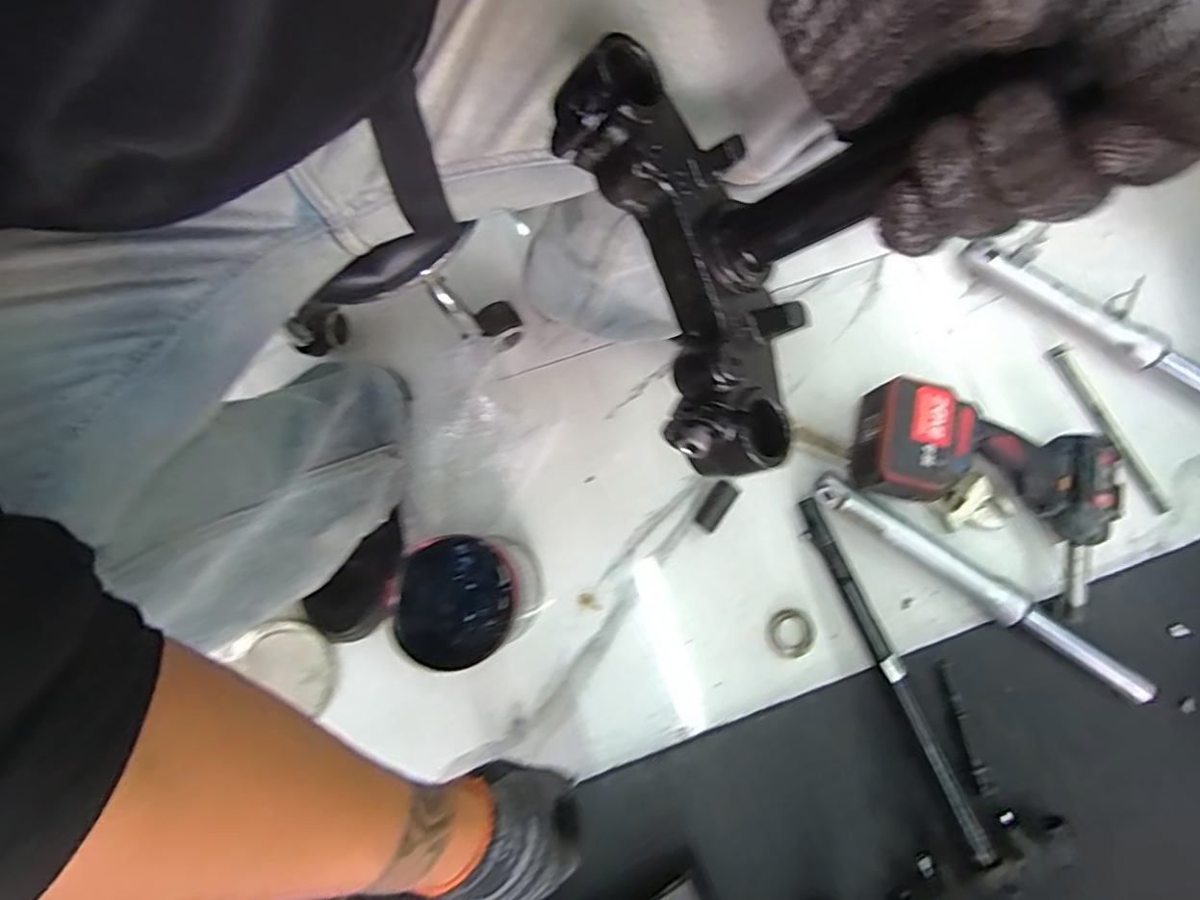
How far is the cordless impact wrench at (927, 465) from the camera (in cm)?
62.7
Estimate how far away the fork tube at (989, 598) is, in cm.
63.1
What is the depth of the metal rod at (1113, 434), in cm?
68.9
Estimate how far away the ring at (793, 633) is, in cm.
63.9
